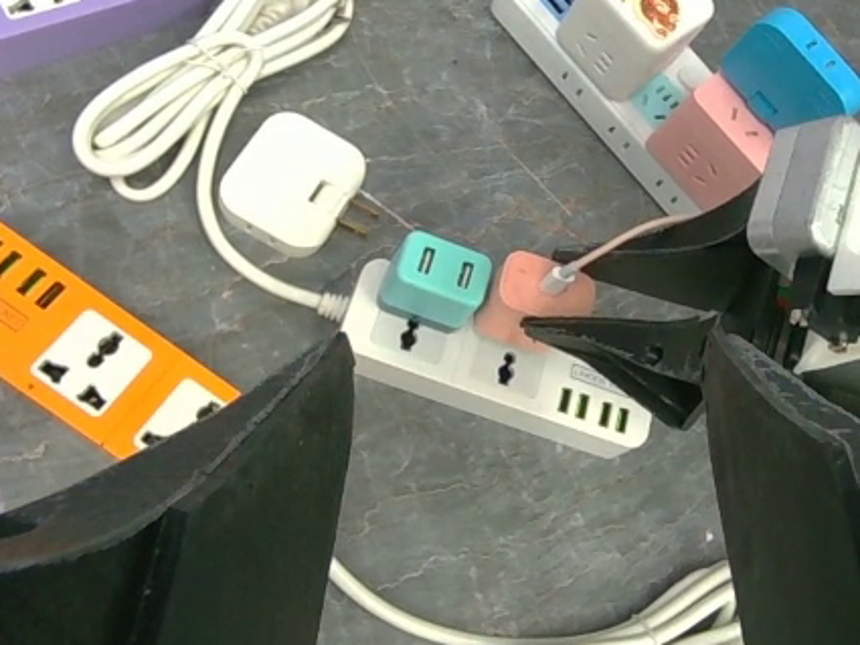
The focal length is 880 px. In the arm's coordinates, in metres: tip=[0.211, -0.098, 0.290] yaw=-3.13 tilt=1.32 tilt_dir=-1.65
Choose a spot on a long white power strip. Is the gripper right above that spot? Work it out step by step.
Long white power strip: at (531, 389)
Where the gripper would land: (329, 534)
Offset right in the picture: about 0.085 m
Offset up in the picture: about 0.066 m
Picture right, in the arm's axes = (cos(yaw), sin(yaw)) = (cos(-3.13), sin(-3.13)) = (-1.000, -0.012)
Picture up, in the arm's axes = (-sin(yaw), cos(yaw)) = (0.012, -1.000)
Move = offset right * picture right + offset up * picture up = 0.085 * (-1.000, -0.012) + 0.066 * (0.012, -1.000) = (-0.084, -0.067) m
Goal = tip + move = (0.211, -0.098) + (-0.084, -0.067) = (0.127, -0.165) m
Length of the move = sqrt((-0.084)^2 + (-0.067)^2) = 0.107 m
Lined up (within 0.02 m)? 0.107 >= 0.02, so no
